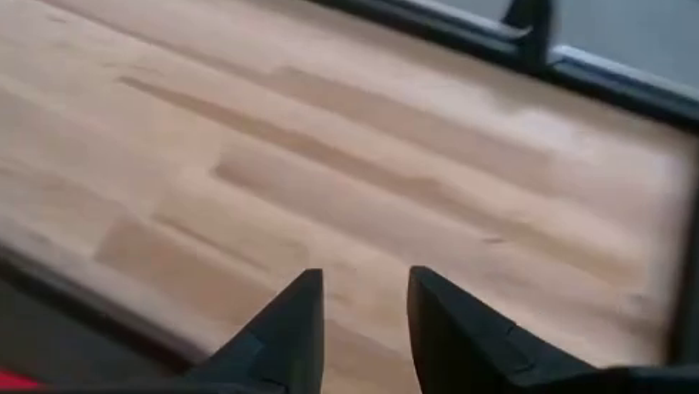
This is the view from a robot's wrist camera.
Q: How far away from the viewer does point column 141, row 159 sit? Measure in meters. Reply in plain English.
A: About 0.343 m from the camera.
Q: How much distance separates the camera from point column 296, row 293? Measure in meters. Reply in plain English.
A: Looks like 0.089 m.
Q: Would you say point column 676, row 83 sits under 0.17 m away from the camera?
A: no
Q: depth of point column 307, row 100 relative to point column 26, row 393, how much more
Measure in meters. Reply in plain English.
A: Depth difference is 0.336 m.
